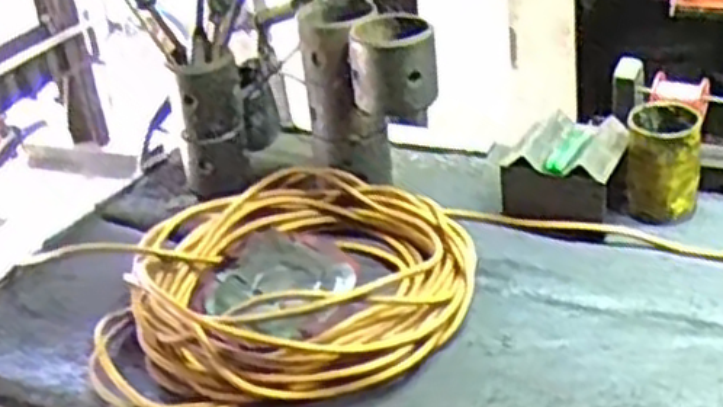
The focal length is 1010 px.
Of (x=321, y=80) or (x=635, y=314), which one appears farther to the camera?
(x=321, y=80)

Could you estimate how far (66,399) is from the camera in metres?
0.99

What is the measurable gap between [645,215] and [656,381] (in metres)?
0.27

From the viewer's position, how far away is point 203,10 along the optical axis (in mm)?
1159

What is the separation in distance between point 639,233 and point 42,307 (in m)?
0.65

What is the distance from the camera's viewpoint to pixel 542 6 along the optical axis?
160.8cm

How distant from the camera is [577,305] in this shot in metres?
0.98

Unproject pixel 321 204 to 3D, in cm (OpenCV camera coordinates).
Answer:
(-4.3, 0.1, 113.0)

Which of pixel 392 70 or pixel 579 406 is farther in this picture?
pixel 392 70

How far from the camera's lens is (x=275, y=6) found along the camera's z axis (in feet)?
4.15

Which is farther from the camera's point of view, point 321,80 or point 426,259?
point 321,80

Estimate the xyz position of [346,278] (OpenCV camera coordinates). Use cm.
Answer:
(-1.5, 7.6, 104.4)

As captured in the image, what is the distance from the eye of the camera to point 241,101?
4.140ft

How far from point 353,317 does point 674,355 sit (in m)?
0.30

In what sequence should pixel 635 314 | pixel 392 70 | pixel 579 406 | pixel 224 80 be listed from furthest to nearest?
pixel 224 80 > pixel 392 70 > pixel 635 314 > pixel 579 406

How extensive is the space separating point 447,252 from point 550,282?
10.9cm

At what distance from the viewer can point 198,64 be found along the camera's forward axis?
115.7 centimetres

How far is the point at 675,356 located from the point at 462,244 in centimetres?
25.2

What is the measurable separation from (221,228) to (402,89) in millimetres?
248

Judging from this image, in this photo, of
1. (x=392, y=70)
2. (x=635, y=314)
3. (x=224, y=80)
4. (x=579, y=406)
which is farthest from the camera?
(x=224, y=80)

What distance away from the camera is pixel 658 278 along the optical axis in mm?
999

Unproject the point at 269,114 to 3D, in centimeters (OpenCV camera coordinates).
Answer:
(-11.8, -11.5, 132.5)

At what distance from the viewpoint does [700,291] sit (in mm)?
980
